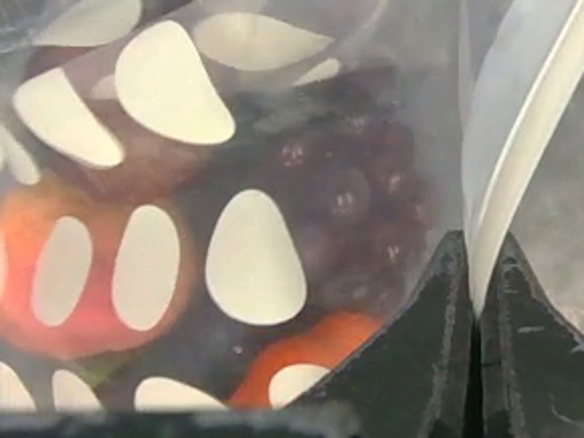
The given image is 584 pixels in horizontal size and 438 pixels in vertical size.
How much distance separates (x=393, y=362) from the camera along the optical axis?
93mm

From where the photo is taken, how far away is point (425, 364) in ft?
0.30

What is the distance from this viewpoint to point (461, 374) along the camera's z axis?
9.3cm

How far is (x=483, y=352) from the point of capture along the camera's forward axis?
10.0cm

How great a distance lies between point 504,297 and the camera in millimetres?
110

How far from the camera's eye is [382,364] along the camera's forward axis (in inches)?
3.63
